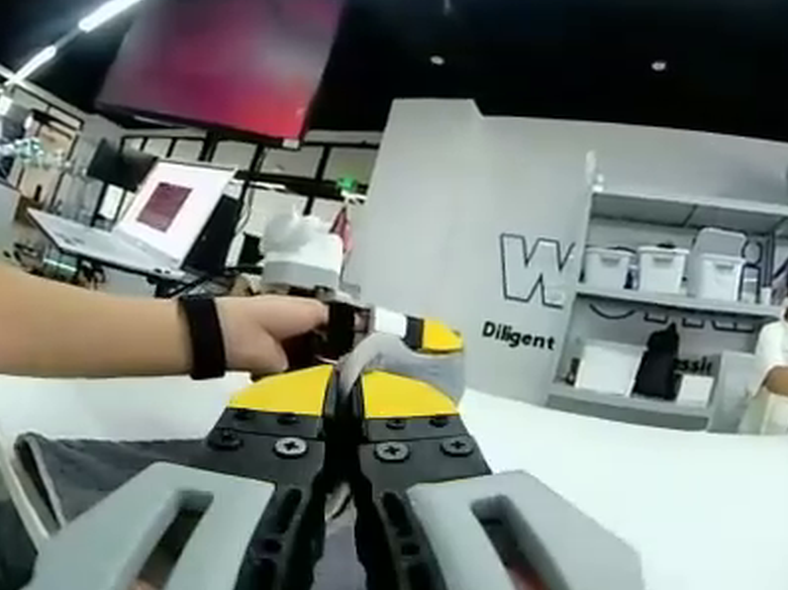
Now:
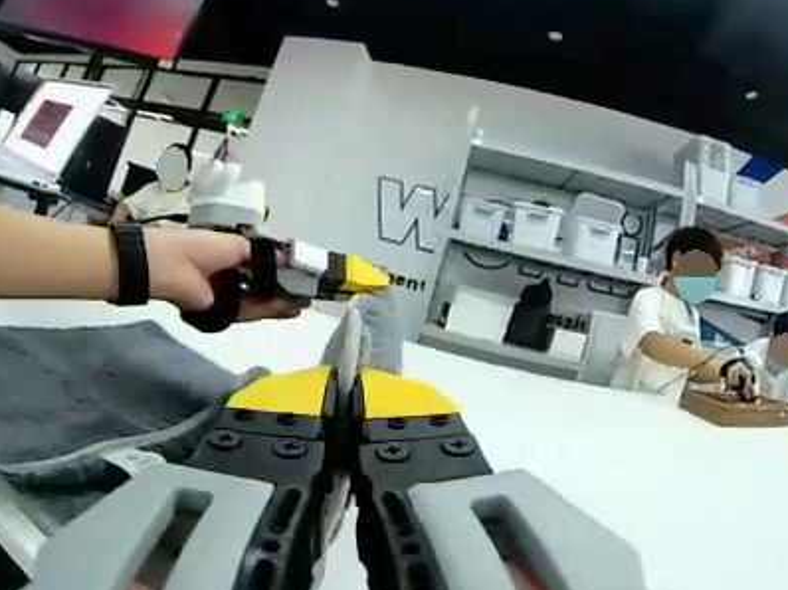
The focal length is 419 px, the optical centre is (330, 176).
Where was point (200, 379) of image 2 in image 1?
hidden
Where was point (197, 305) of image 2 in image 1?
moved
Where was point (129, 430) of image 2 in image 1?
hidden
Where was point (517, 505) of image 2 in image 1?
on the gripper
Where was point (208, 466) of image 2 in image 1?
on the gripper
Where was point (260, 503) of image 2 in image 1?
on the gripper
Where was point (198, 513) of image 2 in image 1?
on the gripper
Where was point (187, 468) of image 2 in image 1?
on the gripper
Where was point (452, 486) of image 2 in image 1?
on the gripper
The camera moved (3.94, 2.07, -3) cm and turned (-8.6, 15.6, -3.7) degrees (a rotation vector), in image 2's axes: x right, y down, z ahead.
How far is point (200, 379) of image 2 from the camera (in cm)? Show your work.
In image 1: hidden, so can't triangulate
Depth by eye ~ 42.4 cm
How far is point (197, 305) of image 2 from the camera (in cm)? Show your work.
In image 1: it moved, so can't triangulate
Depth by eye ~ 32.3 cm
